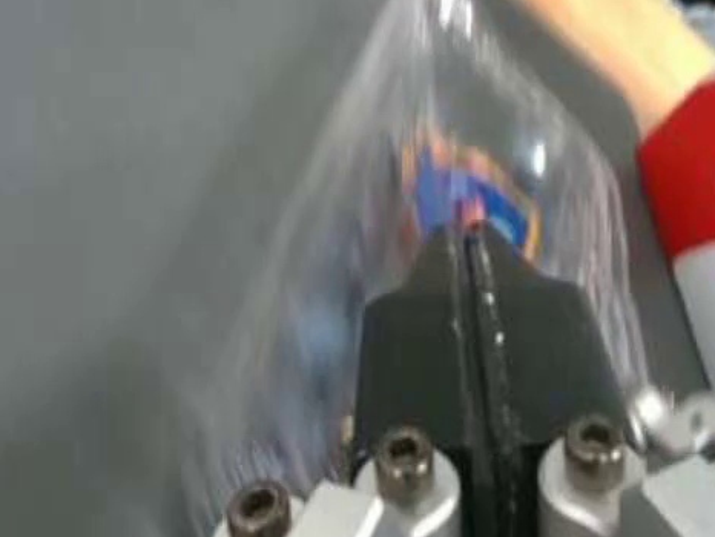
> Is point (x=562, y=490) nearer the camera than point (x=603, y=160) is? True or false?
True
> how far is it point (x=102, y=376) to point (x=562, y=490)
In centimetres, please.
9.7 centimeters
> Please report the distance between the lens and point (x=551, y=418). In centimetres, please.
10.4 centimeters
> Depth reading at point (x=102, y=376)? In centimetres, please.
15.4 centimeters
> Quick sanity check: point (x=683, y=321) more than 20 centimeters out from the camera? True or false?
True
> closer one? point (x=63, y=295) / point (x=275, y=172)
Point (x=63, y=295)
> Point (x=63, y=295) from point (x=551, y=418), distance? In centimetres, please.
10.2 centimeters
